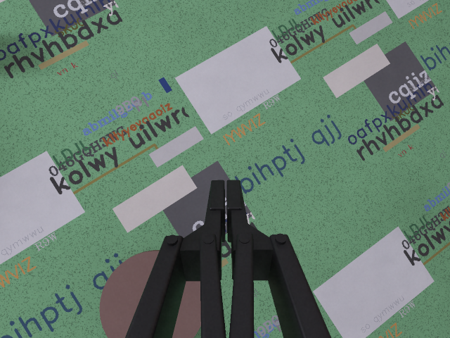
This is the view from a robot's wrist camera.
<question>How far should the end effector advance along its axis to be level with pixel (x=259, y=101) in cm? Tell me briefly.</question>
<answer>13.7 centimeters.</answer>
<question>In this image, is the coaster seen at (x=129, y=293) less than 30 centimeters from the tips of the fingers? Answer yes or no.</question>
<answer>Yes.</answer>
<question>fingertips to pixel (x=77, y=282) under 8 centimeters? Answer yes or no.</question>
<answer>No.</answer>
<question>Looking at this frame, how far are the fingertips from pixel (x=242, y=81) in cm? Tell me briefly.</question>
<answer>My estimate: 15.1 centimeters.</answer>
<question>Where does pixel (x=259, y=101) sit, left or right, with respect to the gripper? Tell me briefly.</question>
<answer>Pretty sure it's right.</answer>
